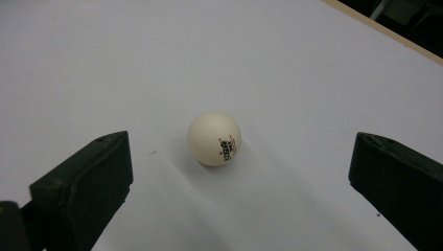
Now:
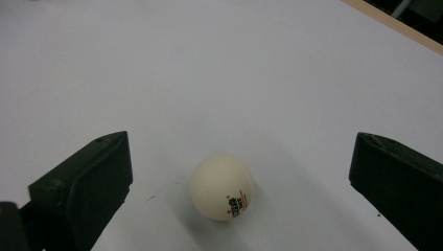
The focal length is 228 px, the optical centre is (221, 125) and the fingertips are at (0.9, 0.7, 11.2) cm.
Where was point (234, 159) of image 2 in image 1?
[224, 115]
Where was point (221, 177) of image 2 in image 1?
[214, 127]
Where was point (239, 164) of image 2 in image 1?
[230, 119]
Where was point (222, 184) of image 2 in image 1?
[214, 132]
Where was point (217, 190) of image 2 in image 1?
[210, 137]
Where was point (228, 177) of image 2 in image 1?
[219, 126]
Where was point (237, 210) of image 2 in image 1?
[228, 153]
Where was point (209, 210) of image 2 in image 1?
[203, 155]
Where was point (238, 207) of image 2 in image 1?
[229, 150]
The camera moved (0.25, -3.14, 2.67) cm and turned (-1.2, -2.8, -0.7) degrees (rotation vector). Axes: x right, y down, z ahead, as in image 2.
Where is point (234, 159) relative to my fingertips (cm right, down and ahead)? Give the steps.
In image 1: (224, 115)
Lens distortion: small
Corrected for the turn = (224, 115) rotated by (1.2, 2.8, 0.7) degrees = (235, 110)
Parallax in y = 110 − 159 = -49 px
Pixels from centre = 110 − 125 = -15 px
Depth = (focal length × move down − pixels from centre × move ahead) / parallax = (228 × (-3.14) − (-15) × 2.67) / (-49) = (-715.92 − (-40.05)) / (-49) = -675.87 / (-49) = 13.8 cm
Right of the camera = (x − centre x) × depth / focal length = (234 − 221) × 13.8 / 228 = 0.8 cm
Down from the camera = (y − centre y) × depth / focal length = (159 − 125) × 13.8 / 228 = 2.1 cm
From the fingertips = (right, down, depth) − fingertips = (0.8, 2.1, 13.8) − (0.9, 0.7, 11.2) = (-0.1, 1.4, 2.6) cm
Between the fingers? no
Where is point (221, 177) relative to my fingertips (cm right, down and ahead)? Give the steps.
In image 1: (214, 127)
Lens distortion: small
Corrected for the turn = (214, 127) rotated by (1.2, 2.8, 0.7) degrees = (225, 122)
Parallax in y = 122 − 177 = -55 px
Pixels from centre = 122 − 125 = -3 px
Depth = (focal length × move down − pixels from centre × move ahead) / parallax = (228 × (-3.14) − (-3) × 2.67) / (-55) = (-715.92 − (-8.01)) / (-55) = -707.91 / (-55) = 12.9 cm
Right of the camera = (x − centre x) × depth / focal length = (221 − 221) × 12.9 / 228 = 0.0 cm
Down from the camera = (y − centre y) × depth / focal length = (177 − 125) × 12.9 / 228 = 2.9 cm
From the fingertips = (right, down, depth) − fingertips = (0.0, 2.9, 12.9) − (0.9, 0.7, 11.2) = (-0.9, 2.2, 1.7) cm
Between the fingers? no
